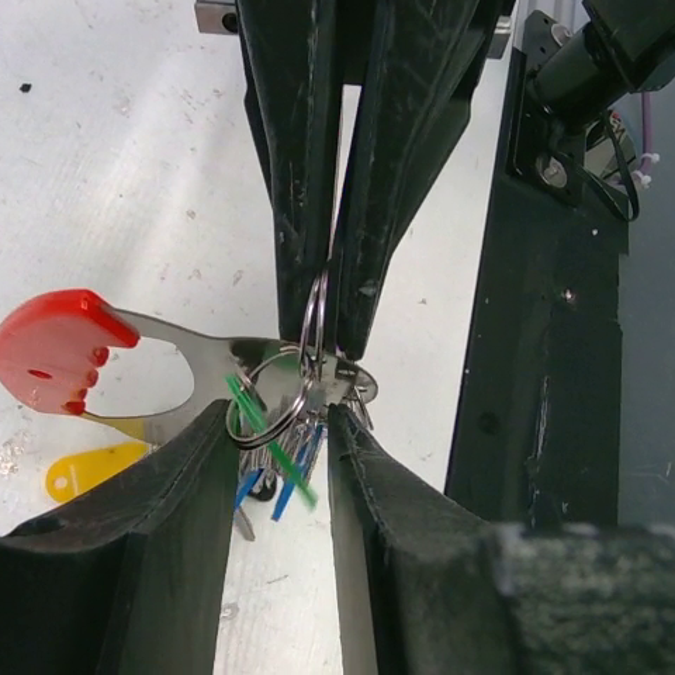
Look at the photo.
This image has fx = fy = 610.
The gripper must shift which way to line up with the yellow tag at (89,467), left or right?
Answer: Left
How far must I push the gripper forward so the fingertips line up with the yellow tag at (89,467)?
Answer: 2.0in
